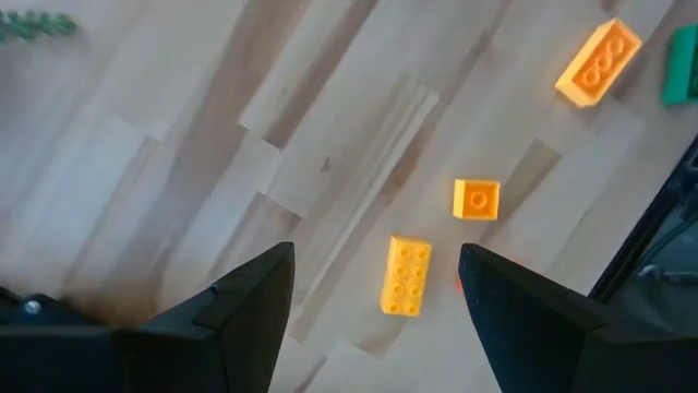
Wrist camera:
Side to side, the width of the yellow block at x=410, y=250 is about 3 cm.
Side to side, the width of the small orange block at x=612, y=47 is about 4 cm.
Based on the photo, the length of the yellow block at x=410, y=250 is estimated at 7 cm.
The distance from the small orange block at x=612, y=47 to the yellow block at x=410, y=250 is 24 cm.
